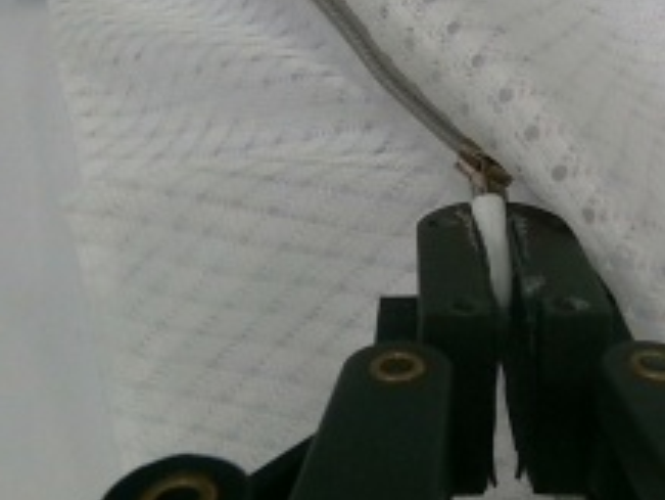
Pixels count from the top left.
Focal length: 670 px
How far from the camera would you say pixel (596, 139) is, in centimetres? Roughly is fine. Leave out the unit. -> 10
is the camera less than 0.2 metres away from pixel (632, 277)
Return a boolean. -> true
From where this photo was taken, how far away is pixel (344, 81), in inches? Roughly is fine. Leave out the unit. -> 6
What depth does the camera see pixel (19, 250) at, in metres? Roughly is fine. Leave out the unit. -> 0.18
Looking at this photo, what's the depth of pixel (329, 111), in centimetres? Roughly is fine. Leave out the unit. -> 15
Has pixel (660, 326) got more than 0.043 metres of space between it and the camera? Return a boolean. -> true
